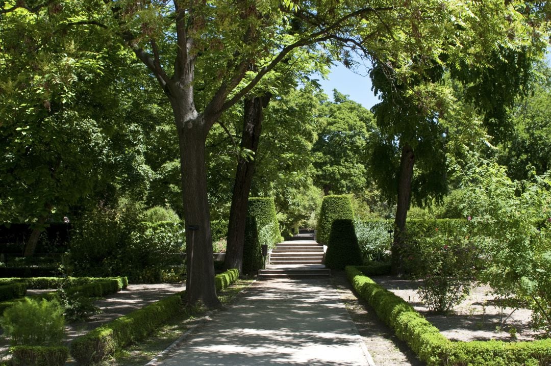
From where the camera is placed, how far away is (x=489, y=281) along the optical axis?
812cm

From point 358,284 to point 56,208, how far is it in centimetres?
990

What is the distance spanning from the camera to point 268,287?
1695 centimetres

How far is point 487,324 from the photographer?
31.9ft

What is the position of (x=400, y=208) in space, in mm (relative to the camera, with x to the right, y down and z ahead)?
(4610, 948, 18297)

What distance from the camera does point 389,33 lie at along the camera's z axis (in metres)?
9.90

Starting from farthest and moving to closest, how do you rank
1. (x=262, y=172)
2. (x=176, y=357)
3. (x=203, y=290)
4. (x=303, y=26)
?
(x=262, y=172) > (x=303, y=26) > (x=203, y=290) > (x=176, y=357)

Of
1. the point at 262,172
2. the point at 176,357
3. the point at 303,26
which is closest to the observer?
the point at 176,357

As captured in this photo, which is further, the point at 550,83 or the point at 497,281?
the point at 550,83

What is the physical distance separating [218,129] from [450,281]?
1303 centimetres

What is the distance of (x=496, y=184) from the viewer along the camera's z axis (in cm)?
785

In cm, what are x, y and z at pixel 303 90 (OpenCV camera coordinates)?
(107, -350, 1881)

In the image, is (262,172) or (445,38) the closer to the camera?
(445,38)

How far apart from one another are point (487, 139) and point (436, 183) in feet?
15.5

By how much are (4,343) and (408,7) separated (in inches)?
358

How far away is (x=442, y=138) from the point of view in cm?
1739

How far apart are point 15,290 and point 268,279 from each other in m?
9.00

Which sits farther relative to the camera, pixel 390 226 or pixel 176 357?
pixel 390 226

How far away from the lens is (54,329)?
22.2ft

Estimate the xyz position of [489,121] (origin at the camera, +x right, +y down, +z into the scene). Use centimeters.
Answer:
(729, -210, 1697)

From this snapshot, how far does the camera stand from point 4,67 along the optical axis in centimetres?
1223

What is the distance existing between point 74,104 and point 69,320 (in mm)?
6533

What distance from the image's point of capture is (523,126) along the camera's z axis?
2569cm
